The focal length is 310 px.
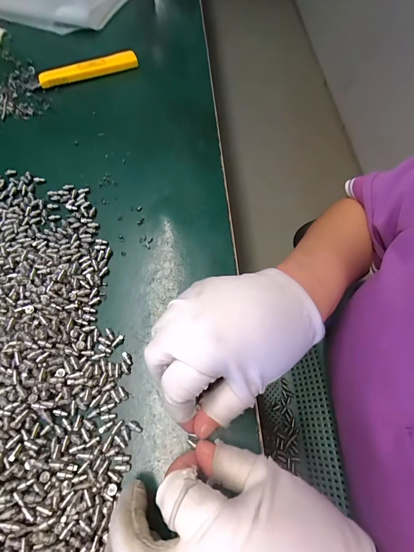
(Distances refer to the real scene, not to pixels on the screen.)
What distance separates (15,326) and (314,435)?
0.307 meters

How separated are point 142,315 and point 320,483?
0.255 meters

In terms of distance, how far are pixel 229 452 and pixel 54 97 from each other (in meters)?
0.403

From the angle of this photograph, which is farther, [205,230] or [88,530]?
[205,230]

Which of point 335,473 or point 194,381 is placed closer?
point 194,381

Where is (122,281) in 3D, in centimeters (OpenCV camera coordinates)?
(-7.1, 0.5, 25.9)

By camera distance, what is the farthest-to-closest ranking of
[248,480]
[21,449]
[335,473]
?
[335,473] → [21,449] → [248,480]

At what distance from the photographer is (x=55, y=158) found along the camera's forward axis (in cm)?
31.5

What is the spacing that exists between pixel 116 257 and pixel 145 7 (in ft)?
1.365

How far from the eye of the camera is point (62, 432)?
0.207 m

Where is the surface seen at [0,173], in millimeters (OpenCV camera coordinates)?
(-203, -100, 301)

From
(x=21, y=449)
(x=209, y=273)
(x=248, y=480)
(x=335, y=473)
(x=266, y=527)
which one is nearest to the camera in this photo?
(x=266, y=527)

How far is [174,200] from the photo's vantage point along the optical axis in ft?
0.936

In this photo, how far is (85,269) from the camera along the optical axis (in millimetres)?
257

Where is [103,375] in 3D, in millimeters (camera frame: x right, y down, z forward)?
(-75, 72, 222)

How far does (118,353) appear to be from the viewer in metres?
0.232

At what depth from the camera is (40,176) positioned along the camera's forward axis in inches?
11.97

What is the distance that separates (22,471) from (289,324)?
0.191m

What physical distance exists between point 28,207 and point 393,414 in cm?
33.7

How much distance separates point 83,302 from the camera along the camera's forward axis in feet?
0.801

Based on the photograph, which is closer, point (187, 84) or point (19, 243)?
point (19, 243)

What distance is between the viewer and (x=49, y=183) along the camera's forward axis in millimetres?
302

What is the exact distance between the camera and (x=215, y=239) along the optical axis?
0.273 metres
